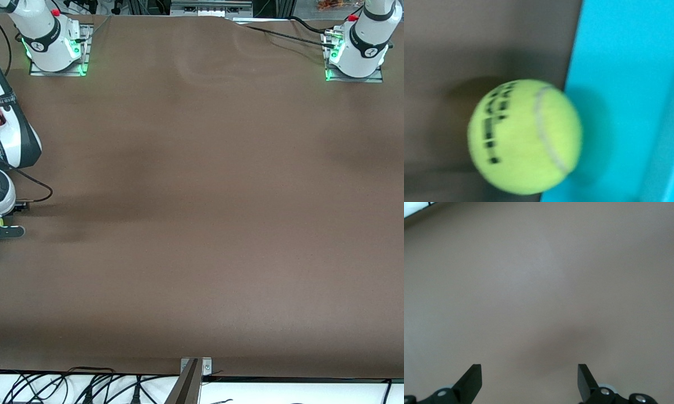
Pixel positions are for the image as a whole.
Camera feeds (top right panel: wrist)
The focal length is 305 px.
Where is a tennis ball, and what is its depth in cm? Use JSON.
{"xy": [525, 135], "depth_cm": 15.6}
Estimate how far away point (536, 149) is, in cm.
15.7
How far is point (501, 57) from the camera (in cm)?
20.0
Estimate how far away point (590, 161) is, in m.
0.20
